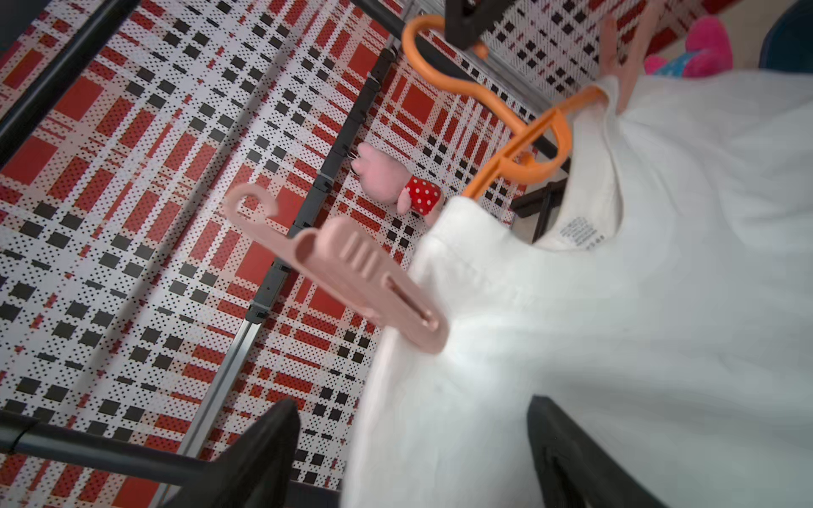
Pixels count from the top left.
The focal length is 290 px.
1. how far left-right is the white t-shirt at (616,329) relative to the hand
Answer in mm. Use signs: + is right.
86
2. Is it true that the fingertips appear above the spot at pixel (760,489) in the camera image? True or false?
true
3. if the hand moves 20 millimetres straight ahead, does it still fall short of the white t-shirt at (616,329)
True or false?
true
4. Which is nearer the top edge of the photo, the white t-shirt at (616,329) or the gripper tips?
the white t-shirt at (616,329)
